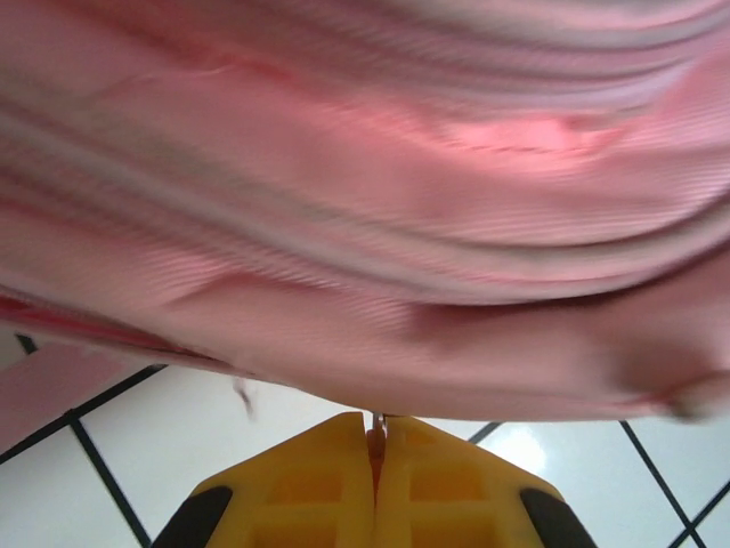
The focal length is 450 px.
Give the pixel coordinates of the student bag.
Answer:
(365,228)

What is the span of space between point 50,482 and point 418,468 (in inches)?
6.19

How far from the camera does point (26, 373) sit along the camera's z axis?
0.16m

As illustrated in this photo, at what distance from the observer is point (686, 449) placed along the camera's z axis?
0.744 feet

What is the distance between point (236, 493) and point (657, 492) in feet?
0.78

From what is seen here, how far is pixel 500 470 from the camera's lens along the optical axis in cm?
6.9

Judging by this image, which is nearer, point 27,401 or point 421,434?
point 421,434

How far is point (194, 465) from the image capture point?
6.81 inches

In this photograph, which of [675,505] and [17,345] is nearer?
[17,345]

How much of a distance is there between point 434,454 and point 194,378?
131mm

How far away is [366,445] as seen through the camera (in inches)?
3.00

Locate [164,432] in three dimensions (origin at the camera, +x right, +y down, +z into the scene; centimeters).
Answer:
(-7.6, 6.0, 17.3)

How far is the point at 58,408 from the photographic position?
0.538 feet

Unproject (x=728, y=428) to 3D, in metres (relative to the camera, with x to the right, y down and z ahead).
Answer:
(0.192, 0.080, 0.235)

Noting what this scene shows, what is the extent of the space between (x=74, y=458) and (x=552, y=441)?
0.658 ft

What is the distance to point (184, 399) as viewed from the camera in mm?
176

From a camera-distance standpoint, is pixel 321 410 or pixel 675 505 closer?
pixel 321 410

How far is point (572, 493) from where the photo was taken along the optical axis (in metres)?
0.21
